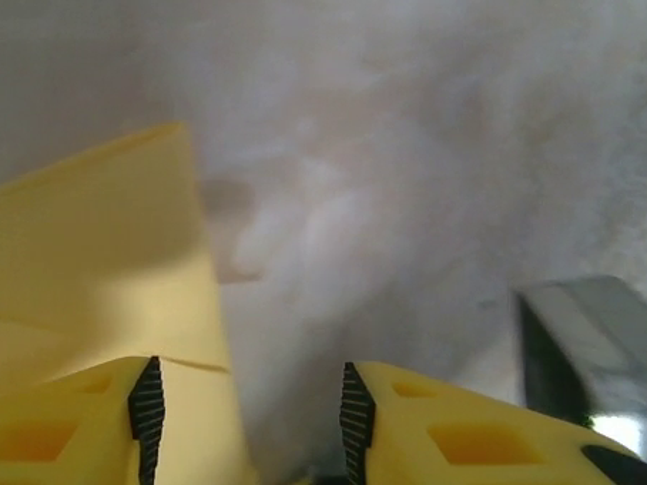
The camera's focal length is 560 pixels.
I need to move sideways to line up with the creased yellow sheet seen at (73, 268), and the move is 31 mm to the left.
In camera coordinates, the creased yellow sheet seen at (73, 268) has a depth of 96 mm.
